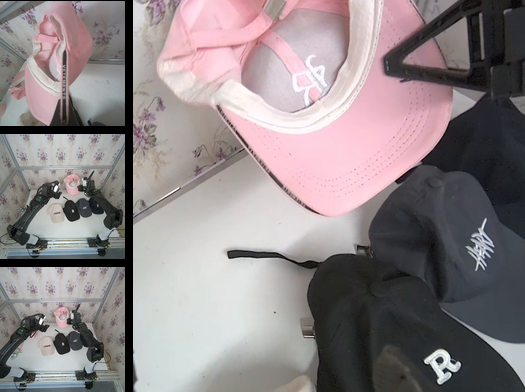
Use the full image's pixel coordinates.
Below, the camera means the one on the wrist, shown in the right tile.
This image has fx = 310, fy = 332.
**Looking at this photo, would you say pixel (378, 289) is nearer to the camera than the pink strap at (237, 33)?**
No.

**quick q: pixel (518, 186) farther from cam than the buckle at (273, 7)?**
Yes.

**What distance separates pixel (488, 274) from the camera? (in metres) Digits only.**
0.461

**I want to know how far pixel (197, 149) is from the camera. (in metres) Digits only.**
0.552

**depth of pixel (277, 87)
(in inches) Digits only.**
11.6

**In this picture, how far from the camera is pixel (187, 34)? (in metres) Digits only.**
0.249

